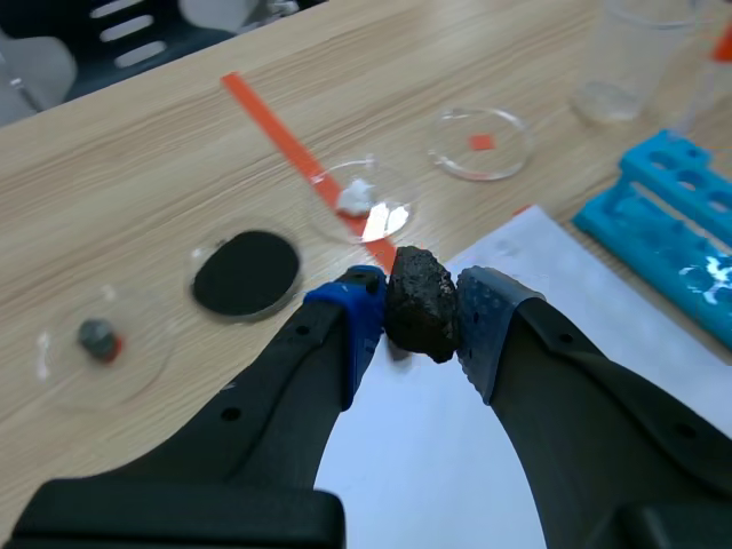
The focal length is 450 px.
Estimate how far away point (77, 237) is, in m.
0.367
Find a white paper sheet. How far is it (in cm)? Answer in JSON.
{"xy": [420, 463], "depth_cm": 26.7}
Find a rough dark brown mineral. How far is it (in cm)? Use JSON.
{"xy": [420, 315], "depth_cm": 13.2}
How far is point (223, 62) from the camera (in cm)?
49.0
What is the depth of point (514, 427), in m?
0.113
